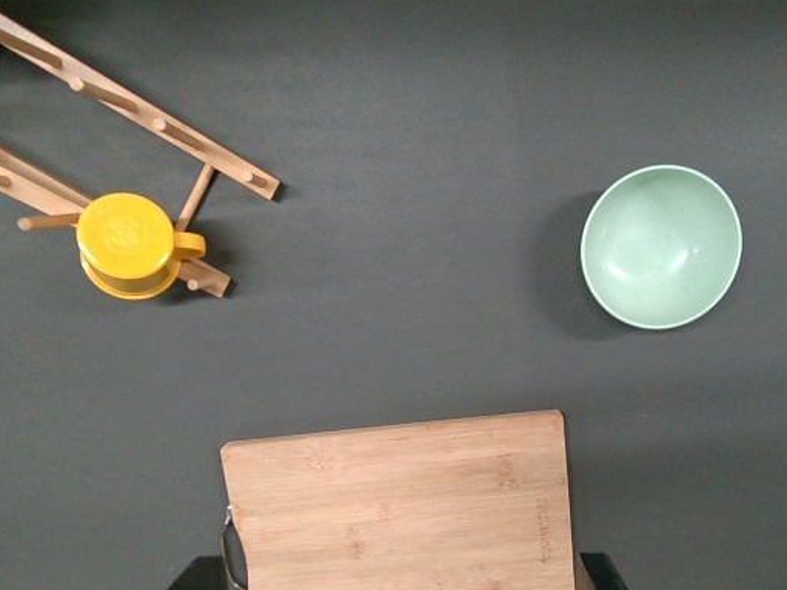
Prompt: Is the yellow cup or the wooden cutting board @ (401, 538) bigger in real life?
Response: The wooden cutting board.

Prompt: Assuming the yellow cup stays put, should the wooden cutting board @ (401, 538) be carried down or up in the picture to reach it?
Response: Up.

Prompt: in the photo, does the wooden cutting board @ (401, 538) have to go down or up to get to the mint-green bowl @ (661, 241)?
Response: Up.

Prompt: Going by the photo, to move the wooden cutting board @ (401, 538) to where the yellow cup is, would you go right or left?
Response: Left.

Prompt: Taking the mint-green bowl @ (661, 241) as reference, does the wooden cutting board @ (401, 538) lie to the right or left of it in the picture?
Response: Left.

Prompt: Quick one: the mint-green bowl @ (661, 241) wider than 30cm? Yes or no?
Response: No.

